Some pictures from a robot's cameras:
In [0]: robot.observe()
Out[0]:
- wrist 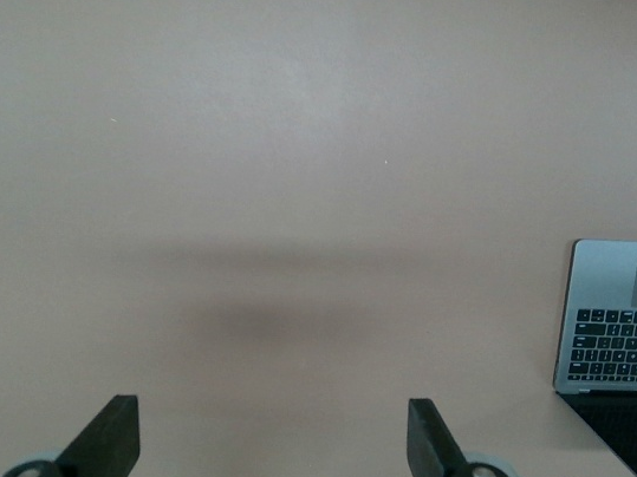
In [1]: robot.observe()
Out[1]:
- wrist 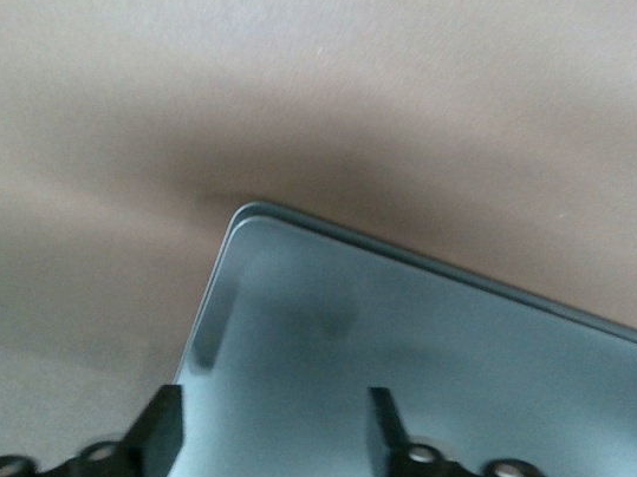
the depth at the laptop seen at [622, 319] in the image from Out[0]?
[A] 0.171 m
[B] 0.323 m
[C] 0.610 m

[C] 0.610 m

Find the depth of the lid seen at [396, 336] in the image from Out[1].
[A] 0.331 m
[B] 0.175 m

[B] 0.175 m

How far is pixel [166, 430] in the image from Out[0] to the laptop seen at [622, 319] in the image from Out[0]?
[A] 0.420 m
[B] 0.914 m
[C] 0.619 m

[C] 0.619 m

